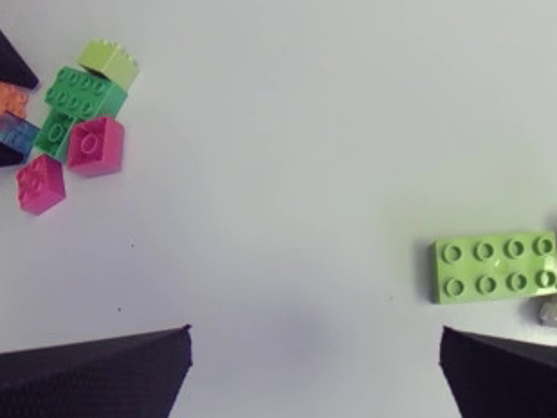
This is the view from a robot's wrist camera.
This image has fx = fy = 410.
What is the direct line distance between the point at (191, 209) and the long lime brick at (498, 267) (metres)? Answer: 0.166
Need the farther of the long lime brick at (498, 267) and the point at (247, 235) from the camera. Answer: point at (247, 235)
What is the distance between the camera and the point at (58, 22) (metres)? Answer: 0.313
